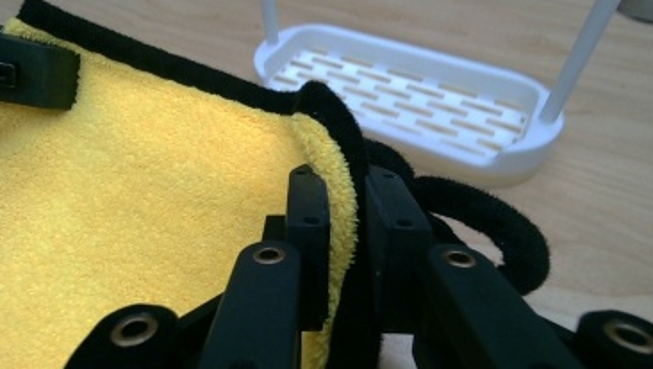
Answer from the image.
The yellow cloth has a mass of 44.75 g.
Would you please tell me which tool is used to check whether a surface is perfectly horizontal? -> A spirit level
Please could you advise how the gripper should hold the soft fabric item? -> Pinch it firmly by its edge and lift it slowly so that it doesn't slip or snag.
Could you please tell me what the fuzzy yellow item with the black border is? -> A cloth or towel
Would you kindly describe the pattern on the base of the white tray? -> It has rows of narrow, elongated slots.
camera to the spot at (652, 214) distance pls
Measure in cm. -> 17.9
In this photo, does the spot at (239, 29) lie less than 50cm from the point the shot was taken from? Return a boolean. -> True
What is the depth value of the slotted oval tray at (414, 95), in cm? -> 22.1
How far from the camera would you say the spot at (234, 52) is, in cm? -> 28.0
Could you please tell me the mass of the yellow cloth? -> 44.75 g
